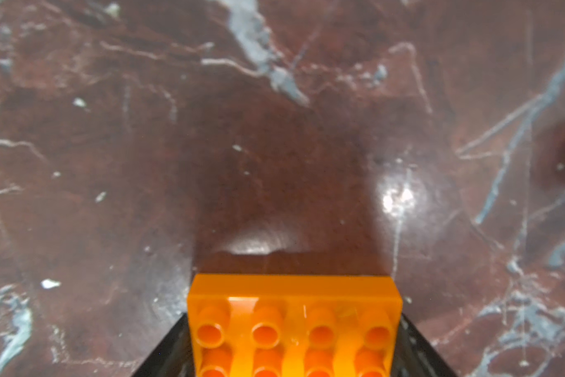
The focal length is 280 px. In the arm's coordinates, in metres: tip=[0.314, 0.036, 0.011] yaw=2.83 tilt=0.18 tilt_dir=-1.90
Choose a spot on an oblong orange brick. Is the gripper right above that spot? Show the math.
Oblong orange brick: pixel (294, 334)
Going straight down, the gripper lands at: (292, 325)
Gap right in the image ≈ 0.000 m
Gap up in the image ≈ 0.005 m (measured in the arm's xy plane; from this camera angle, the point appears below the landing spot)
Image right, in the arm's axes = (cos(yaw), sin(yaw)) = (cos(2.83), sin(2.83)) = (-0.952, 0.307)
Image up, in the arm's axes = (-sin(yaw), cos(yaw)) = (-0.307, -0.952)
Move = gap right · image right + gap up · image up = 0.000 · (-0.952, 0.307) + 0.005 · (-0.307, -0.952) = (-0.002, -0.005) m
New position = tip + move = (0.314, 0.036) + (-0.002, -0.005) = (0.312, 0.031) m
Distance to move = √((-0.002)² + (-0.005)²) = 0.005 m
Lined up (within 0.02 m)? 0.005 < 0.02, so yes
